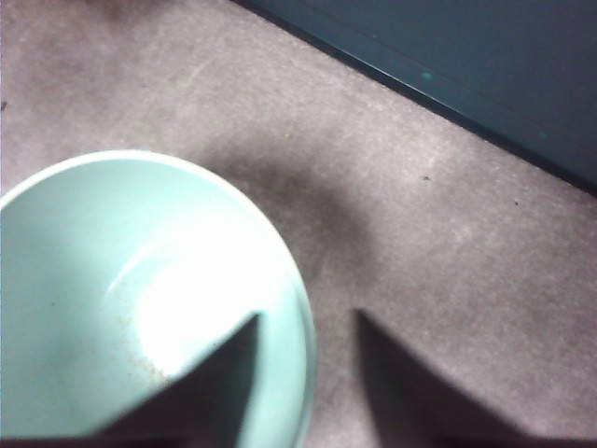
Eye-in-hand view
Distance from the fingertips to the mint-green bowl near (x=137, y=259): three inches.
